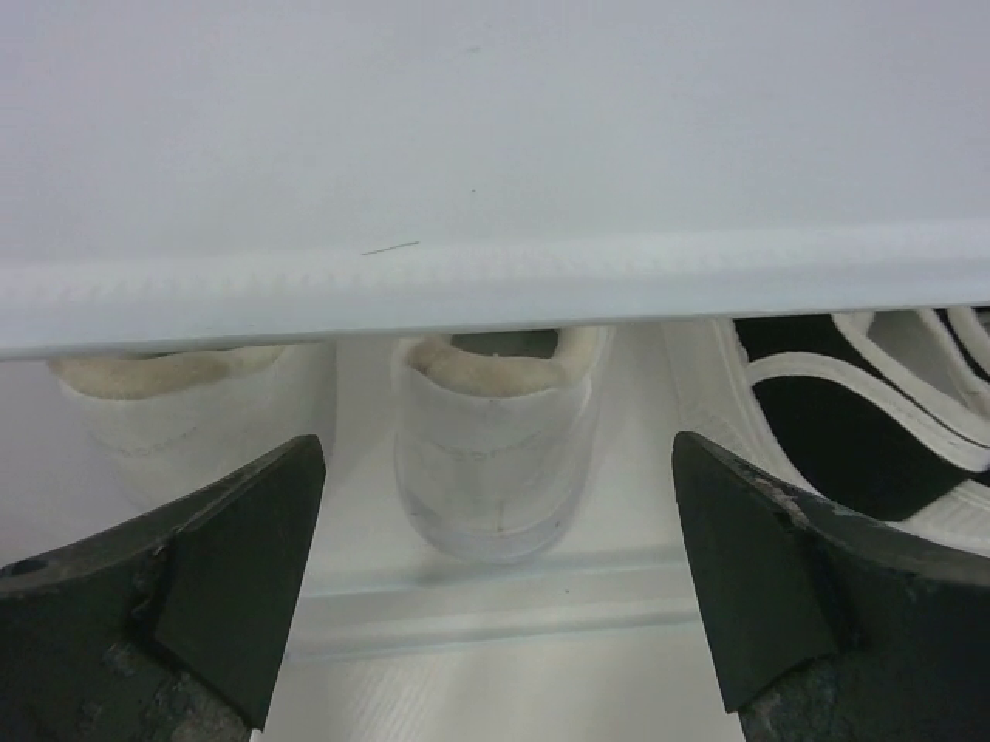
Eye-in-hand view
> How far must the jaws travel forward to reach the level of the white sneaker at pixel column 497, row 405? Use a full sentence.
For the fingertips to be even with the white sneaker at pixel column 497, row 405, the arm must advance 1.0 centimetres.
